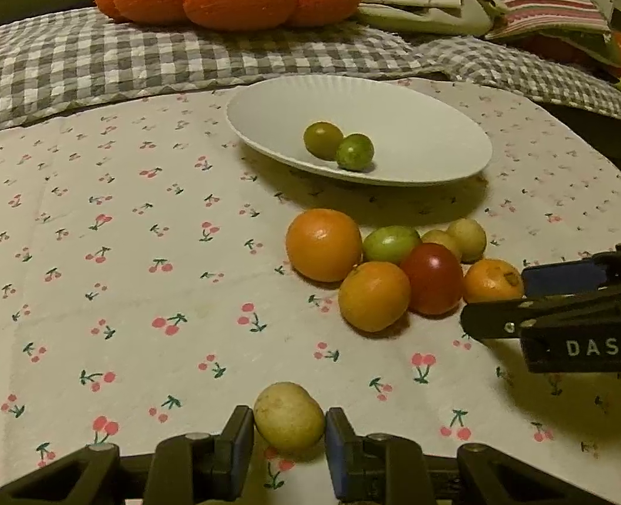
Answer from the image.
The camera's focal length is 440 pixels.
Quick one: depth of pixel (378,296) in centimetres?
approximately 20.3 cm

How far is pixel (500,334) from me, looking through this camera in centimetres?
approximately 17.8 cm

What depth does the camera see pixel (465,40) at in centimetres?
approximately 66.1 cm

how far is it pixel (2,444) to pixel (486,2)
In centimetres, please.
approximately 85.8 cm

Could you work out the distance between pixel (393,306) and pixel (465,40) in centimetres?
approximately 64.5 cm

